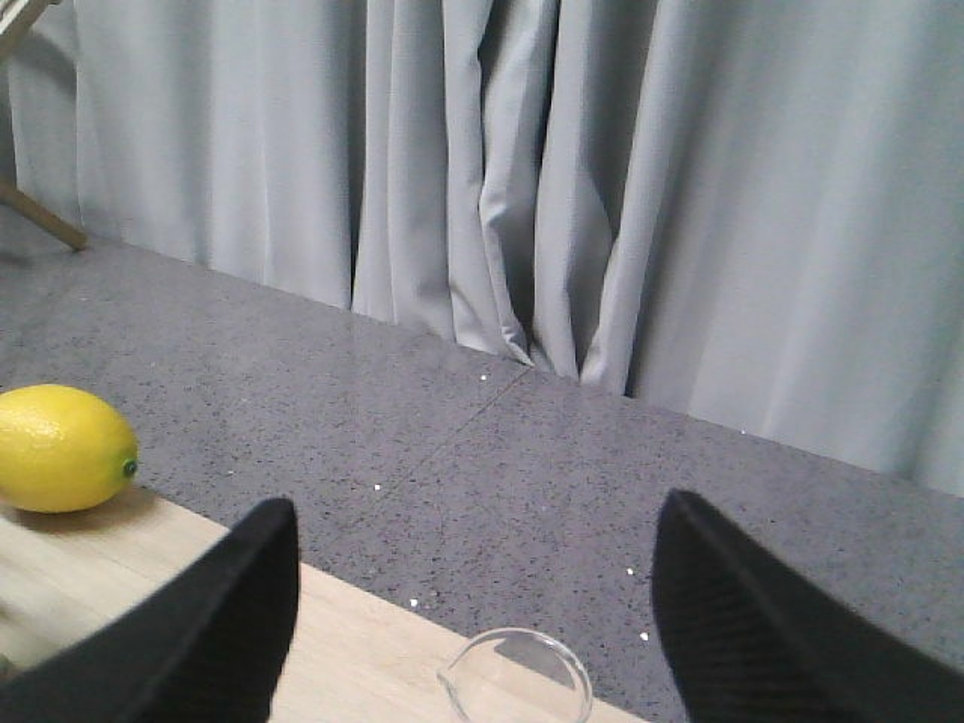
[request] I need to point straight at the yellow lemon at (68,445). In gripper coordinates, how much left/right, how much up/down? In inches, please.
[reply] The gripper should go 7.9 in to the left and 4.0 in down.
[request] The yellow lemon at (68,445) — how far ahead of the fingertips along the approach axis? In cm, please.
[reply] Around 22.4 cm to go.
